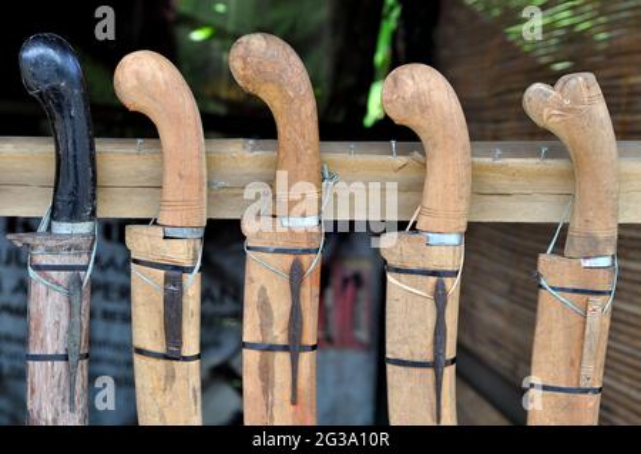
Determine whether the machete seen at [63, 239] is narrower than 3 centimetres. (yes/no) No
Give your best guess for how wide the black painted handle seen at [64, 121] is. About 2.9 centimetres across.
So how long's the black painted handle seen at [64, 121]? Approximately 14.1 centimetres.
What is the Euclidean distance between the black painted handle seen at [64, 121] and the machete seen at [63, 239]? Estimated: 8.9 centimetres.
